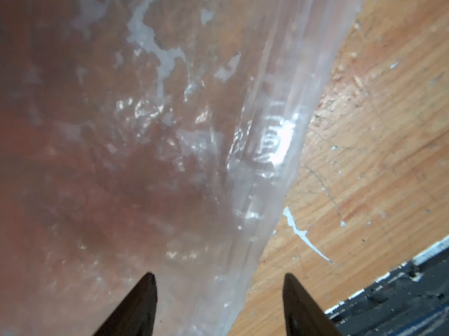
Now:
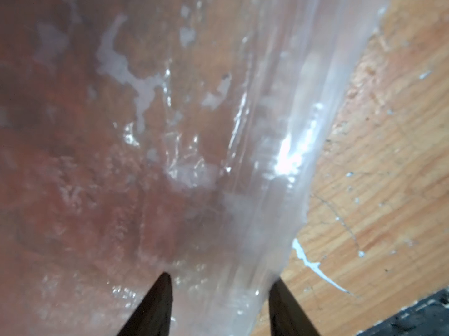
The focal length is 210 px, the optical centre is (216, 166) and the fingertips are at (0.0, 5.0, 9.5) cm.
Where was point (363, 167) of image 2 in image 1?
[345, 142]
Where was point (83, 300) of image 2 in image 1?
[82, 267]
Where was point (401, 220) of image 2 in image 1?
[376, 192]
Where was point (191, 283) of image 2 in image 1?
[191, 251]
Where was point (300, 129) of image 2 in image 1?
[294, 103]
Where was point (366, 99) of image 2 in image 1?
[348, 82]
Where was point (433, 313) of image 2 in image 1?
[402, 285]
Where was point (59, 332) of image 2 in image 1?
[58, 301]
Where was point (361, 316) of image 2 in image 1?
[342, 285]
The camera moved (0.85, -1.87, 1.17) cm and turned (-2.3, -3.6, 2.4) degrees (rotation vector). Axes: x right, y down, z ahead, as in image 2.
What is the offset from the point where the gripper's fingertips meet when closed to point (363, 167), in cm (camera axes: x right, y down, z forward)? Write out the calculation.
Same point in image 1: (345, 142)
Lens distortion: small
Without the rotation = (345, 142) rotated by (2.3, 3.6, -2.4) degrees = (363, 126)
Parallax in y = 126 − 167 = -41 px
Pixels from centre = 126 − 166 = -40 px
Depth = (focal length × move down − pixels from centre × move ahead) ÷ parallax = (210 × (-1.87) − (-40) × 1.17) ÷ (-41) = (-392.7 − (-46.8)) ÷ (-41) = -345.9 ÷ (-41) = 8.4 cm
Right of the camera = (x − centre x) × depth ÷ focal length = (363 − 216) × 8.4 ÷ 210 = 5.9 cm
Down from the camera = (y − centre y) × depth ÷ focal length = (167 − 166) × 8.4 ÷ 210 = 0.0 cm
Offset = (right, down, depth) − fingertips = (5.9, 0.0, 8.4) − (0.0, 5.0, 9.5) = (5.9, -5.0, -1.1) cm
Between the fingers? no
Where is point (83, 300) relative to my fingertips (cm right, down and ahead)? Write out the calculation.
Same point in image 1: (82, 267)
Lens distortion: small
Without the rotation = (82, 267) rotated by (2.3, 3.6, -2.4) degrees = (106, 258)
Parallax in y = 258 − 300 = -42 px
Pixels from centre = 258 − 166 = 92 px
Depth = (focal length × move down − pixels from centre × move ahead) ÷ parallax = (210 × (-1.87) − 92 × 1.17) ÷ (-42) = (-392.7 − 107.64) ÷ (-42) = -500.34 ÷ (-42) = 11.9 cm
Right of the camera ≈ -7.6 cm
Down from the camera ≈ 7.1 cm
Offset = (right, down, depth) − fingertips = (-7.6, 7.1, 11.9) − (0.0, 5.0, 9.5) = (-7.6, 2.1, 2.4) cm
Between the fingers? no
